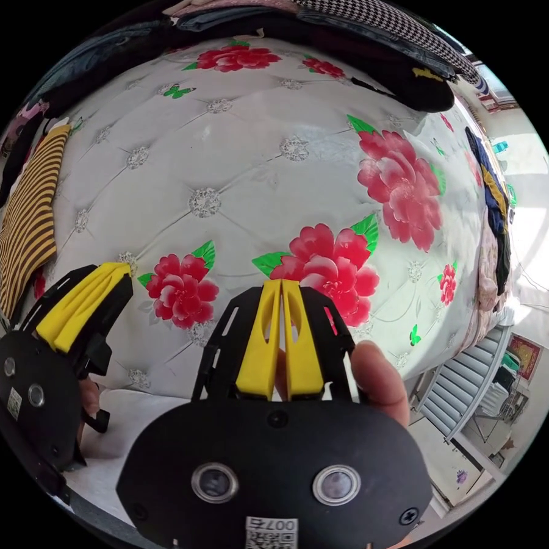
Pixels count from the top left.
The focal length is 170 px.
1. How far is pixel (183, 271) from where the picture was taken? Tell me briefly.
That's 6.2 inches.
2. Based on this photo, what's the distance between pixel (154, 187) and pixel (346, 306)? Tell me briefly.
Approximately 10.1 inches.
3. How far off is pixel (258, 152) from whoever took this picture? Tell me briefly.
Estimated at 6.2 inches.
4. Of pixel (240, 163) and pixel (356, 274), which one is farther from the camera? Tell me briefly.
Pixel (356, 274) is further.
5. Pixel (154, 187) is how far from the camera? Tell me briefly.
Roughly 5.7 inches.
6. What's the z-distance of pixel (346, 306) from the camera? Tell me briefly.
Looks like 7.2 inches.
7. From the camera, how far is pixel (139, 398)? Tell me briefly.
Its depth is about 5.7 inches.
